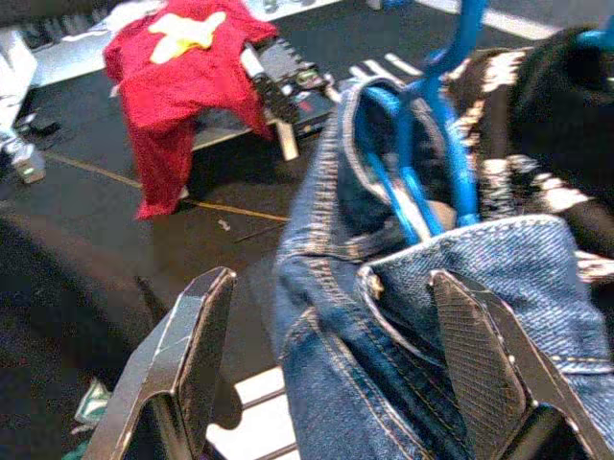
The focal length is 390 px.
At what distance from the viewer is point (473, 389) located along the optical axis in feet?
0.280

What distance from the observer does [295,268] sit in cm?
18.4

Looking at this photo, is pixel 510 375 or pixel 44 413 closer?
pixel 510 375

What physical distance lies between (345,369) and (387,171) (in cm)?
8.6

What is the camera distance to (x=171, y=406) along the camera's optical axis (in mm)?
67

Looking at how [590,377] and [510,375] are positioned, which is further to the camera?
[590,377]

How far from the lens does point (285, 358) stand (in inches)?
7.09

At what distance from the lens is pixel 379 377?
0.137 m

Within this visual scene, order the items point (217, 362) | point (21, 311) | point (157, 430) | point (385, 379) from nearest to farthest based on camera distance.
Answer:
point (157, 430), point (217, 362), point (385, 379), point (21, 311)

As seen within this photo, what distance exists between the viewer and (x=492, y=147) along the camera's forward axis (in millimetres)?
166

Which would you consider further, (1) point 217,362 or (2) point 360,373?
(2) point 360,373

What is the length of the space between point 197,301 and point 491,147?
0.139 m

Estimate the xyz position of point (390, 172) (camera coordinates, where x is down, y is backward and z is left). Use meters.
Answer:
(-0.025, -0.171, -0.036)

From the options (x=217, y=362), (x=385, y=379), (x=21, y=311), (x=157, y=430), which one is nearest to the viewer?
(x=157, y=430)

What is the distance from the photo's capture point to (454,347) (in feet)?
0.316

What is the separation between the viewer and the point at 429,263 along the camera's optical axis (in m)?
0.117

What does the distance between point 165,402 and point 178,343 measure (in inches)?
0.47

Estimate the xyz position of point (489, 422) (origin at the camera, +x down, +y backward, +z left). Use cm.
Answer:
(3.8, -7.7, -3.6)

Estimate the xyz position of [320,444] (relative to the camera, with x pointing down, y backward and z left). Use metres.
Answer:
(0.081, -0.148, -0.005)

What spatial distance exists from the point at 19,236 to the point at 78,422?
150 mm

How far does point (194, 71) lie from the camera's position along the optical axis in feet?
3.731

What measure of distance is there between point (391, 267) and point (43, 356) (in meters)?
0.266
